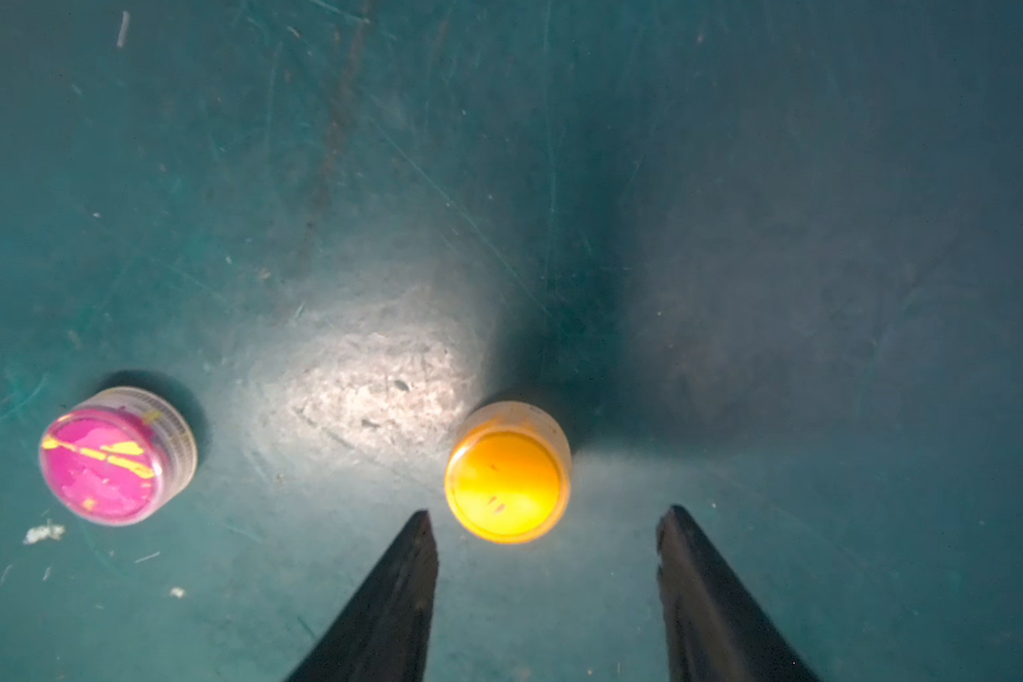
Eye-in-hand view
Set the gripper width for the pink lid: how wide is it, in inches? Format: JSON

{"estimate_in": 1.3}

Say the depth of the pink lid. I need it in inches. Format: JSON

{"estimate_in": 4.6}

